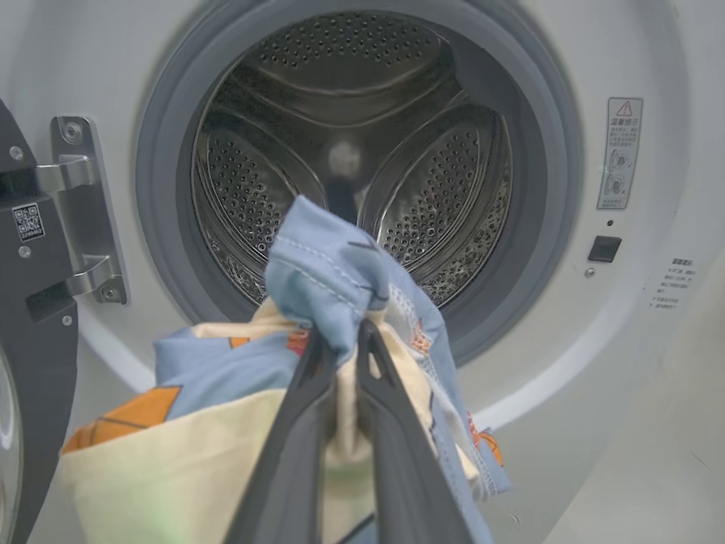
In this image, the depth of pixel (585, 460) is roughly 16.6 inches.
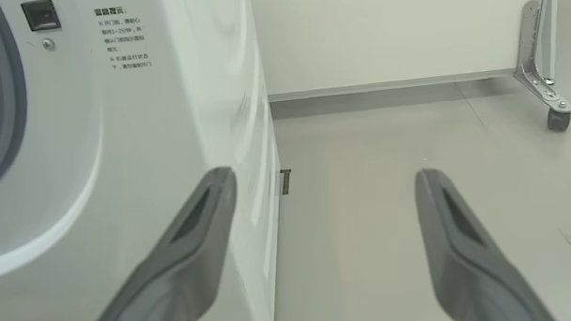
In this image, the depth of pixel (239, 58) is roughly 22.5 inches.
